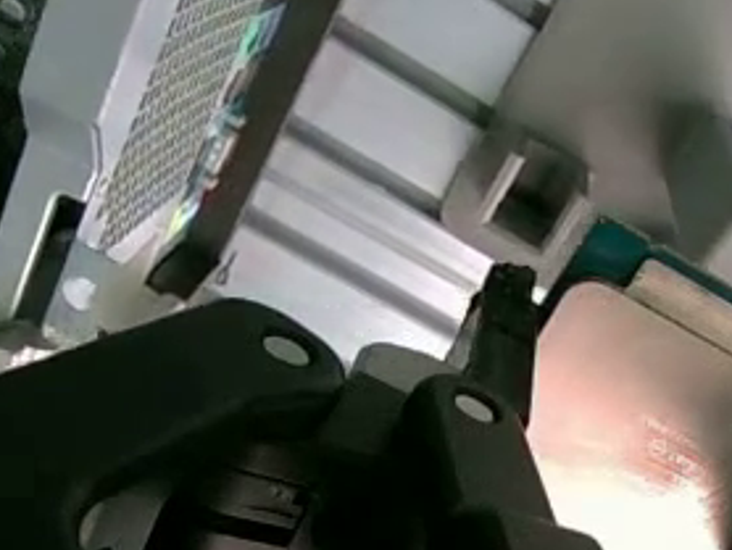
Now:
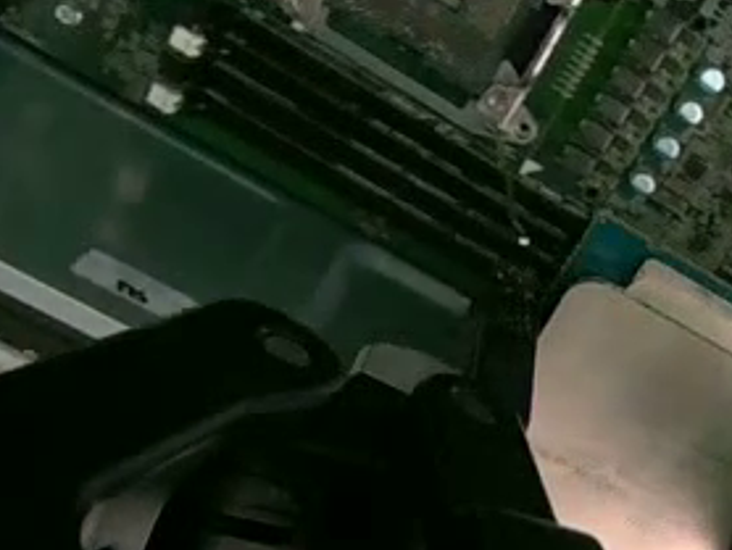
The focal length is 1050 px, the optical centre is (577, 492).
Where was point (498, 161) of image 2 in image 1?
out of view
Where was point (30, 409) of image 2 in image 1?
on the gripper
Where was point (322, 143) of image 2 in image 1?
out of view
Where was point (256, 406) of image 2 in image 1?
on the gripper
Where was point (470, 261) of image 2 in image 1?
out of view
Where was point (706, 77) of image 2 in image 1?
out of view
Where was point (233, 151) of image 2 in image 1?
out of view
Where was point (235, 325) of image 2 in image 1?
on the gripper
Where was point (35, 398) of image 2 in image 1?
on the gripper
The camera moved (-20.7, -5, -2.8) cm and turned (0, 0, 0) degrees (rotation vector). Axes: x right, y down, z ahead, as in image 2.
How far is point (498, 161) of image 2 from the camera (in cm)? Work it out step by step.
Match in image 1: out of view, so can't triangulate
Estimated depth ≈ 36.5 cm
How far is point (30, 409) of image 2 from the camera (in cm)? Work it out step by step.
Match in image 1: it moves with the camera, so can't triangulate
Estimated depth ≈ 8.3 cm
